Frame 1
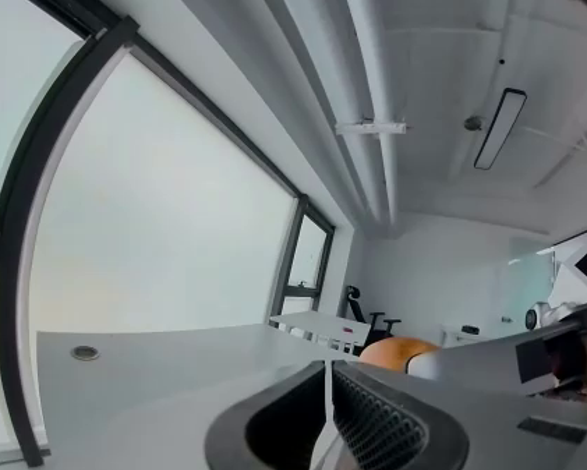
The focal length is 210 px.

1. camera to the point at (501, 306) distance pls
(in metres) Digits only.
2.04
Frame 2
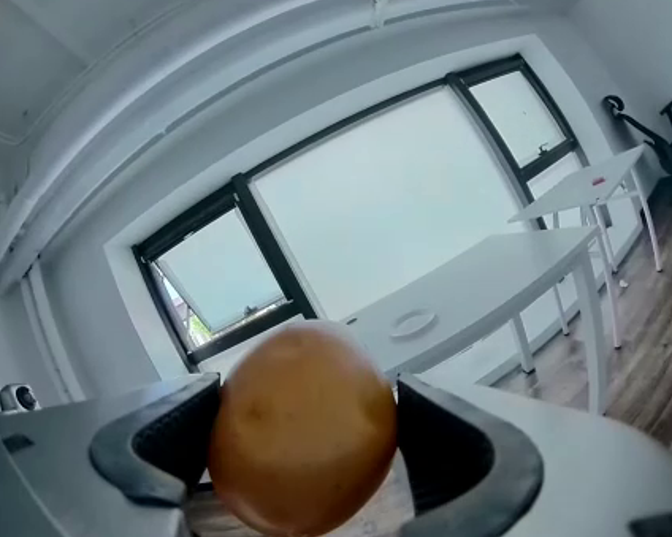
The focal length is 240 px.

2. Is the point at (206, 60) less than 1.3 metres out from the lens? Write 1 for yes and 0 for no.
1
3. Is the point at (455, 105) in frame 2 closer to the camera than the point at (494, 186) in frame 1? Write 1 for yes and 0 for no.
1
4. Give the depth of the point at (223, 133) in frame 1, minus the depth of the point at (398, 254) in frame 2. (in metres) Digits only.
-0.33
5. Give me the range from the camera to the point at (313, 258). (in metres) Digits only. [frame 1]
2.28
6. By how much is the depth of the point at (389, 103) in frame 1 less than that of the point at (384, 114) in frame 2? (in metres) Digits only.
0.41
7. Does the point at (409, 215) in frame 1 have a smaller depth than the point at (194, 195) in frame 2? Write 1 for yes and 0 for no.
0
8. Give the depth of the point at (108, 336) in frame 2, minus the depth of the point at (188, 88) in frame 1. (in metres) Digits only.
0.19
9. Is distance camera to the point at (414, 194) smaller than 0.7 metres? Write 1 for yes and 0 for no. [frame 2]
0
